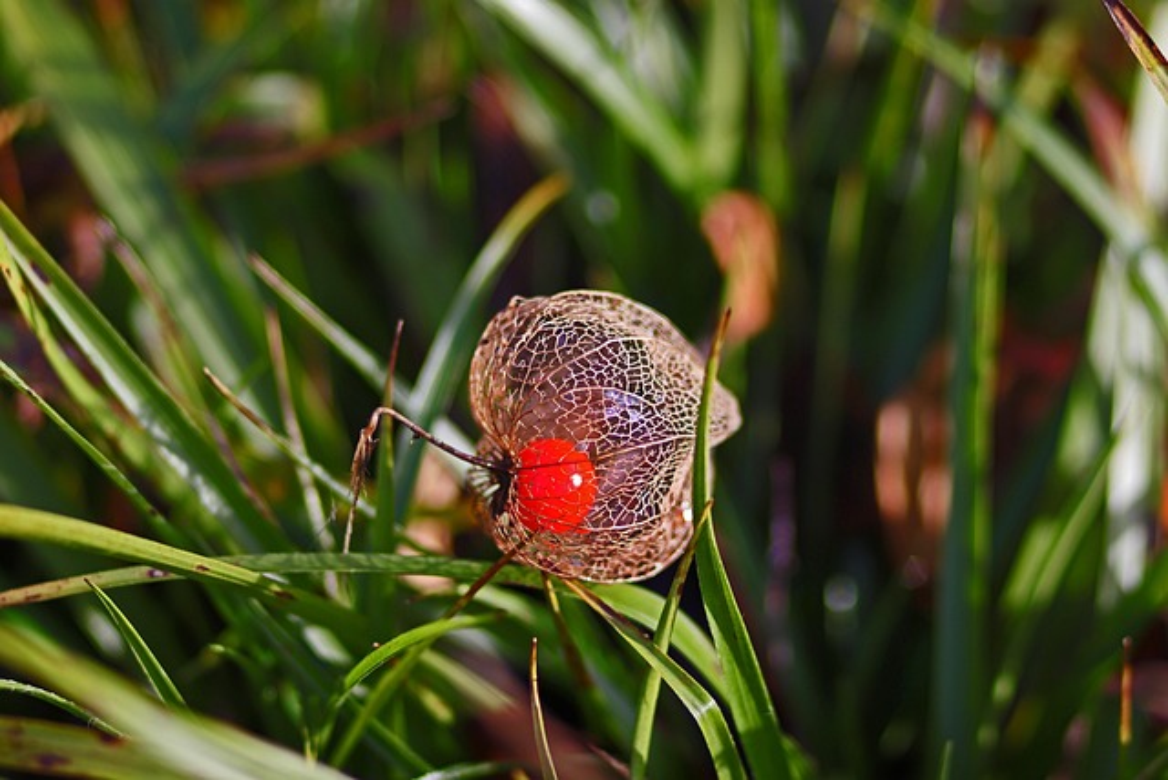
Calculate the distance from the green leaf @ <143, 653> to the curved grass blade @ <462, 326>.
77 millimeters
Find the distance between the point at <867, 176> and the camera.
363 millimeters
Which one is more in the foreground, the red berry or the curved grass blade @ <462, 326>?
the red berry
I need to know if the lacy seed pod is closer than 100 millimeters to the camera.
nope
